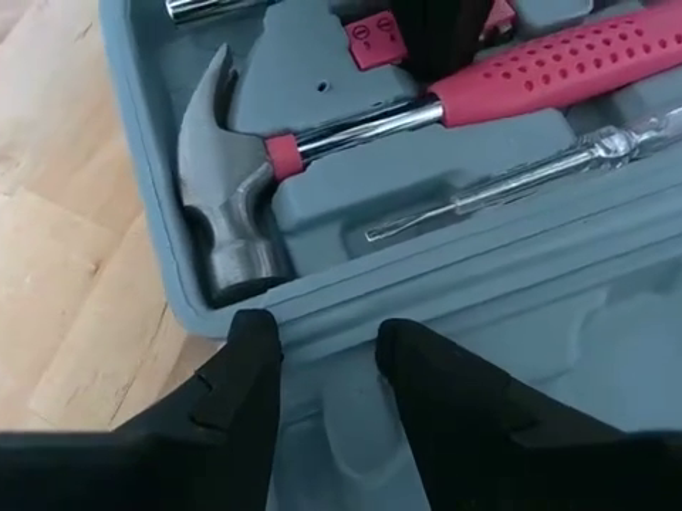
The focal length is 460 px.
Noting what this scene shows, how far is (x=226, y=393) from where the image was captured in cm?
6.6

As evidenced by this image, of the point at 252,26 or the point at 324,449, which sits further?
the point at 252,26

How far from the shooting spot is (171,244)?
10.6 cm

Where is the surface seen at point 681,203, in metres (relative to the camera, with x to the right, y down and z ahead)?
(0.078, -0.012, 0.112)

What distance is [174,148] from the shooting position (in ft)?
0.391

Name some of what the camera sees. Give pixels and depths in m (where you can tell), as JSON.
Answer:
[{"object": "hammer", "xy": [269, 156], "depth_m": 0.114}, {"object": "clear-handled screwdriver", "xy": [510, 178]}]

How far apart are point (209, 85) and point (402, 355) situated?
0.274 feet

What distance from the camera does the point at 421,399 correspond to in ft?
0.289

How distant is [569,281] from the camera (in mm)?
112

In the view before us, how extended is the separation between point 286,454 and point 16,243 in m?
0.091

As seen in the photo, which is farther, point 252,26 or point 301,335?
point 252,26

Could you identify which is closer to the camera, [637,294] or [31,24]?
[637,294]

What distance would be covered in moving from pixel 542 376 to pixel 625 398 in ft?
0.065

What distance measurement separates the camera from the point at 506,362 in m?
0.110

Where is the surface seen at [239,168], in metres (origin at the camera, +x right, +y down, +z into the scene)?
(-0.025, -0.021, 0.112)

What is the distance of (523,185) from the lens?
0.115 meters

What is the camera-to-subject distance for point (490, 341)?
4.34 inches
